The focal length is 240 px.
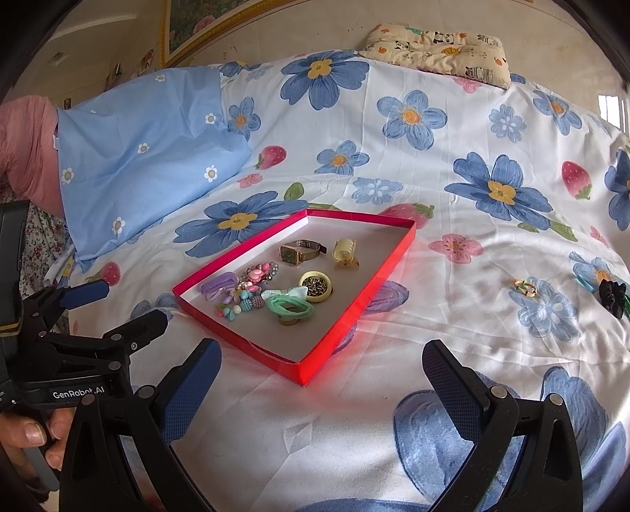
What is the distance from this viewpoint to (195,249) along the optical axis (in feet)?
1.288

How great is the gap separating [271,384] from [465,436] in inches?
5.22

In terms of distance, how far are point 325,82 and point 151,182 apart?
21.98 inches

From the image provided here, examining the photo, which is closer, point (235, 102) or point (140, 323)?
point (140, 323)

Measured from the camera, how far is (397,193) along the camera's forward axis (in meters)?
0.481

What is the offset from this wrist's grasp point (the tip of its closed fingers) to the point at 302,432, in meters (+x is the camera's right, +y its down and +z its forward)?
(-0.011, 0.060, -0.009)

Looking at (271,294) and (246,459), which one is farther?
(271,294)

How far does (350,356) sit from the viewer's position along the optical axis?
7.06 inches

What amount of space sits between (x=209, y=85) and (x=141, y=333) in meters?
0.954

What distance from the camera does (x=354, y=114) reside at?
1.767 ft

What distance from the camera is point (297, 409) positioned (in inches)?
5.42

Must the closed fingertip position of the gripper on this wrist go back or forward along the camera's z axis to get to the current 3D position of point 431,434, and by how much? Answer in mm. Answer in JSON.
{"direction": "back", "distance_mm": 23}

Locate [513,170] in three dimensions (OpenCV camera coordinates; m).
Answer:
(0.487, -0.249, 0.425)

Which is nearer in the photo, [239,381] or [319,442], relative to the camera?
[319,442]

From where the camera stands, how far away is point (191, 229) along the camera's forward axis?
46.6 centimetres

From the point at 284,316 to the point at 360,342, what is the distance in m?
0.077

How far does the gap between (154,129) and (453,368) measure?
37.73 inches

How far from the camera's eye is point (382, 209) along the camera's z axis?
0.447 m

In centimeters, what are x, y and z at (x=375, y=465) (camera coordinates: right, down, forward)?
(3.0, 10.7, 9.8)

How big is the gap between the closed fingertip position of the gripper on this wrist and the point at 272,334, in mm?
101

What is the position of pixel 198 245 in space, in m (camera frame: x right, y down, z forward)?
(-0.221, -0.044, 0.404)

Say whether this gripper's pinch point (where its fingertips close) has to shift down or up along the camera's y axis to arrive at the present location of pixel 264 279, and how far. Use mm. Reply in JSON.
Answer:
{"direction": "up", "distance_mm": 25}

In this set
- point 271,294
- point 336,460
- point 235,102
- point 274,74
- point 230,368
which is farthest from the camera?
point 235,102

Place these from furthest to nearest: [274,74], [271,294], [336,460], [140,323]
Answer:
[274,74] → [271,294] → [140,323] → [336,460]

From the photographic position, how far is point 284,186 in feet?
1.904

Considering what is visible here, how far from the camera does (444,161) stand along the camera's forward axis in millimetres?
500

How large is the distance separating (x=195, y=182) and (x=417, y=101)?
643mm
